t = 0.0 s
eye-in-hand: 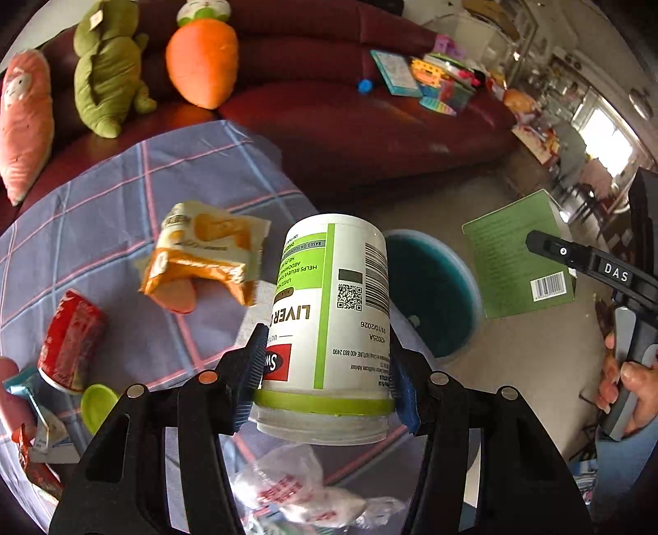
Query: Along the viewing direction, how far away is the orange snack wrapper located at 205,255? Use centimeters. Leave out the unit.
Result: 19.4
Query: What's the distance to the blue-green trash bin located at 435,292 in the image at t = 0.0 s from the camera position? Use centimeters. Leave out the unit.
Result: 47.1
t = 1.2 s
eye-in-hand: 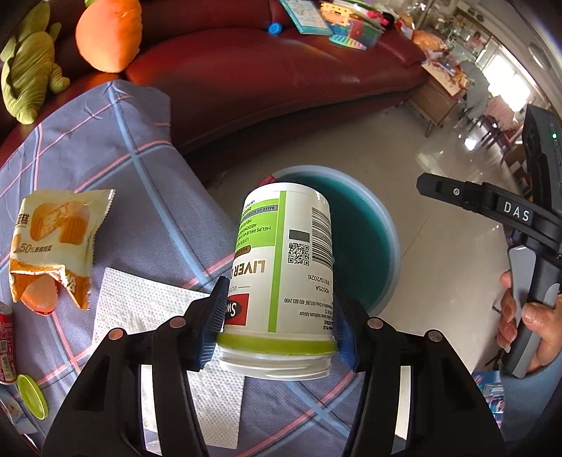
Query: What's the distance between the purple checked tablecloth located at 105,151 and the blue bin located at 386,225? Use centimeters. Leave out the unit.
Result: 39.9
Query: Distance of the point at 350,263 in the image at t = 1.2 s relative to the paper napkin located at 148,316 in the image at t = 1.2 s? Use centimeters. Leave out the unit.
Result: 35.1
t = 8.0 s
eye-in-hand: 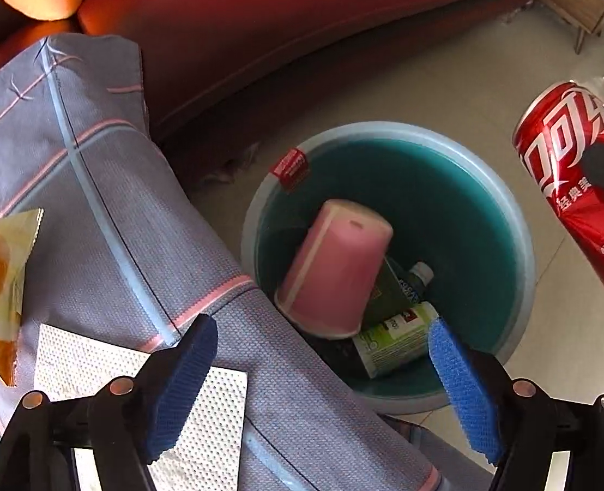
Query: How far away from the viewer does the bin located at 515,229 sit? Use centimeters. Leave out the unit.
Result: 23.9
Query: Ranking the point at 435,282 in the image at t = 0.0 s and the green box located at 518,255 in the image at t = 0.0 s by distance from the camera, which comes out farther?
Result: point at 435,282 in the image at t = 0.0 s
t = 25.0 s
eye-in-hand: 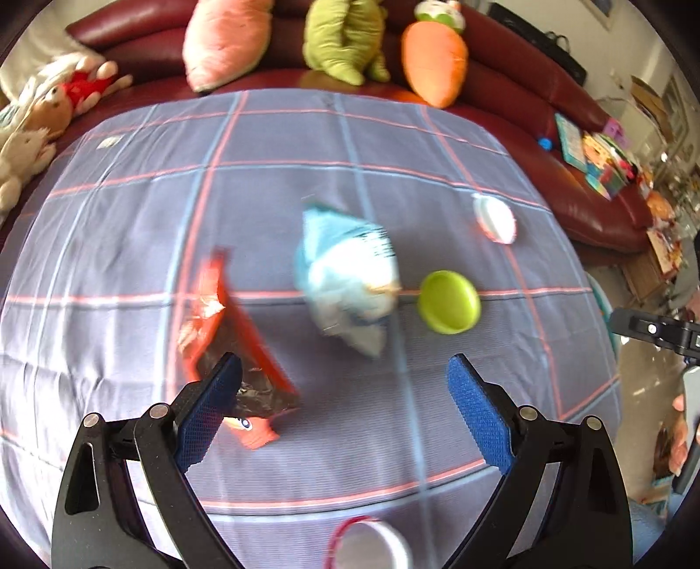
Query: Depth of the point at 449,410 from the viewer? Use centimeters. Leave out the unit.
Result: 17.5
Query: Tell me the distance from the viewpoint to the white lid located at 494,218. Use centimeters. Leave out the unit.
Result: 27.8
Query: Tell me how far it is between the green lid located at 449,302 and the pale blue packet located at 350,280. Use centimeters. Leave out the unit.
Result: 9.6
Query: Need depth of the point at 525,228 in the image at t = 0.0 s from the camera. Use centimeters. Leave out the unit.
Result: 15.9
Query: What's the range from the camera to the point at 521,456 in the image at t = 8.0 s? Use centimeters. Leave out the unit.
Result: 4.7
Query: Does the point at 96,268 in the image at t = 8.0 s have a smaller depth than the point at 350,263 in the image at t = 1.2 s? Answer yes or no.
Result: yes
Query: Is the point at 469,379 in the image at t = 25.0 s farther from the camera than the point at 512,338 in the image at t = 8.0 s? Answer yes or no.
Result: no
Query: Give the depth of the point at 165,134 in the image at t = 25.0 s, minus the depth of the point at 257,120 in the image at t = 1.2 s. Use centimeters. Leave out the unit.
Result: -21.9
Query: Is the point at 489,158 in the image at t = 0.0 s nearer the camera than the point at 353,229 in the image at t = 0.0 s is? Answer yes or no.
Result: no
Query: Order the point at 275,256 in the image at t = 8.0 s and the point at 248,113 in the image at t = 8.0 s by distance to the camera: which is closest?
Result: point at 275,256 in the image at t = 8.0 s
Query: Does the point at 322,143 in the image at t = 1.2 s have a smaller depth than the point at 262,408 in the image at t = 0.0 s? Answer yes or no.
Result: no
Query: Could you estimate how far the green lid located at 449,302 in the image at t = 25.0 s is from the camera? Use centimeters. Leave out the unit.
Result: 22.0
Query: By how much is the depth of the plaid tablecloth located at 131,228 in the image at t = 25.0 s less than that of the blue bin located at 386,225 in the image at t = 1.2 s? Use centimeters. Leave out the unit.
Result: 9.6
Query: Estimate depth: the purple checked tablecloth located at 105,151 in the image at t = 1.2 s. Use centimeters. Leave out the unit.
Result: 18.9
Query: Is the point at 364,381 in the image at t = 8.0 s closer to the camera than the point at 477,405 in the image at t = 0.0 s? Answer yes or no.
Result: no
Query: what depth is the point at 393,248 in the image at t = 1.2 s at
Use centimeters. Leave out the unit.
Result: 28.1
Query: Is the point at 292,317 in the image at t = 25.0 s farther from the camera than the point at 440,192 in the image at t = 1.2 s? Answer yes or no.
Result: yes
